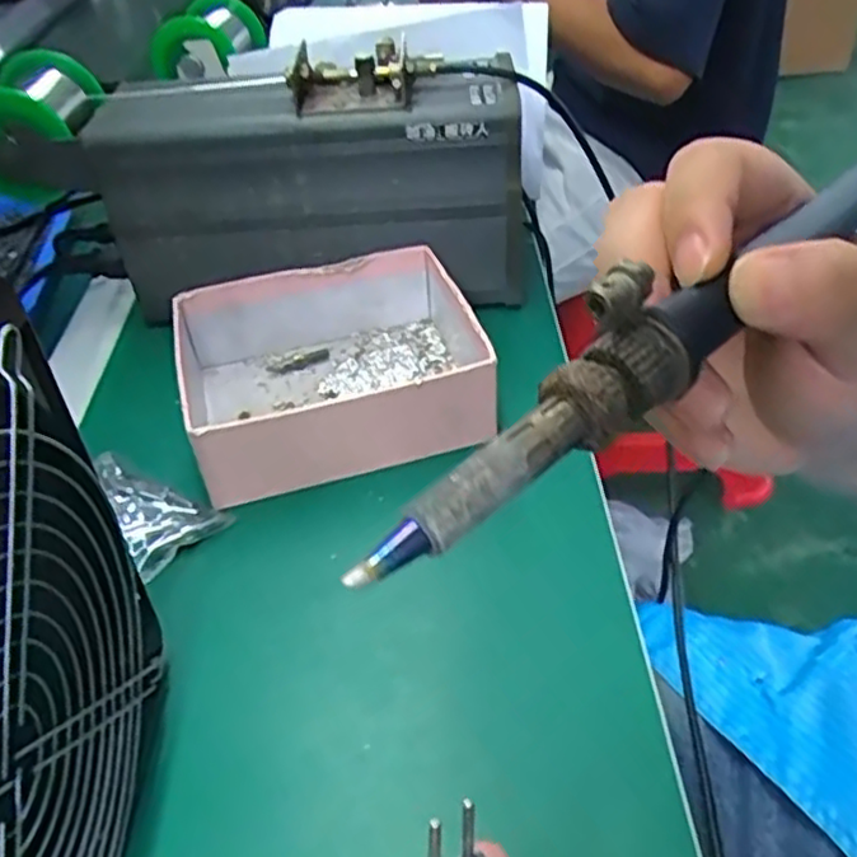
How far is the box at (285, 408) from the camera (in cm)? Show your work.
Edges: (183, 420), (492, 343)
True size ≈ 18.5 cm
Size in the image = √((492 − 183)² + (420 − 343)²) = 318 px
Focal length ≈ 810 px
Distance from the camera = focal length × true size / size in the image = 810 × 18.5 / 318 = 47.1 cm
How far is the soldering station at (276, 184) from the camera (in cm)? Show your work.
Edges: (94, 187), (519, 167)
True size ≈ 27.8 cm
Size in the image = √((519 − 94)² + (187 − 167)²) = 425 px
Distance from the camera = focal length × true size / size in the image = 810 × 27.8 / 425 = 53.0 cm
